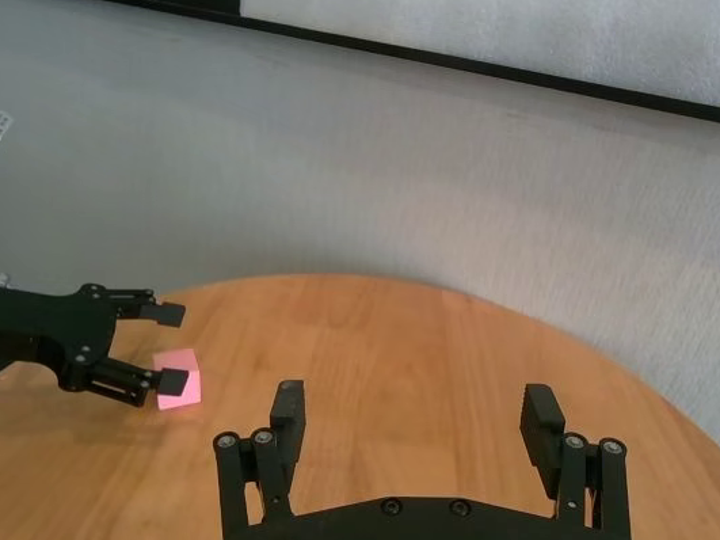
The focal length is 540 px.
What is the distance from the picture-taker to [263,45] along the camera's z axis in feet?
2.10

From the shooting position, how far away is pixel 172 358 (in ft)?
1.35

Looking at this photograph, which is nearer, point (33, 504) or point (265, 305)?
point (33, 504)

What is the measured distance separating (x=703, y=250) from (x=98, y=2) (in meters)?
0.83

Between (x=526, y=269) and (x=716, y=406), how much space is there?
21.9cm

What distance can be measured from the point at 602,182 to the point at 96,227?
2.861 feet

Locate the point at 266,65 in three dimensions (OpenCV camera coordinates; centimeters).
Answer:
(-11.4, -25.0, 65.0)

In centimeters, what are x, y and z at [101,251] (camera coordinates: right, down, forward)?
(-48.7, -3.5, 101.7)

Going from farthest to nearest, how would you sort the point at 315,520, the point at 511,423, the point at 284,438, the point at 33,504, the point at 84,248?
1. the point at 84,248
2. the point at 511,423
3. the point at 33,504
4. the point at 284,438
5. the point at 315,520

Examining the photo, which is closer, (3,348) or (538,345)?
(3,348)

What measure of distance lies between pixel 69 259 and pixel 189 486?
0.90m

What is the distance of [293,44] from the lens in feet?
2.02

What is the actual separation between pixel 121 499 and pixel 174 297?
0.786 feet

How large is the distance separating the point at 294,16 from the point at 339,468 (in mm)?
451

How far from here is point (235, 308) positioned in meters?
0.54

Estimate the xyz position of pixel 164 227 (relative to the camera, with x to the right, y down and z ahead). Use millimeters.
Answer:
(-317, -70, 878)

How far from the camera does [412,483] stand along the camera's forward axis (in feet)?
1.21

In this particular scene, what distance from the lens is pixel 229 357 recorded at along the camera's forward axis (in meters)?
0.47

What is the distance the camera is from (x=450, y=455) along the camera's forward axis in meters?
0.40

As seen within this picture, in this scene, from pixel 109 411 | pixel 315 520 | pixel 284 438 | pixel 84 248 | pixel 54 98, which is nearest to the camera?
pixel 315 520

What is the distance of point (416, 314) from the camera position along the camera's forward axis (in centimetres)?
55.9

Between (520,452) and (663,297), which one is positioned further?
(663,297)

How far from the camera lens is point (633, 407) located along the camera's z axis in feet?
1.51
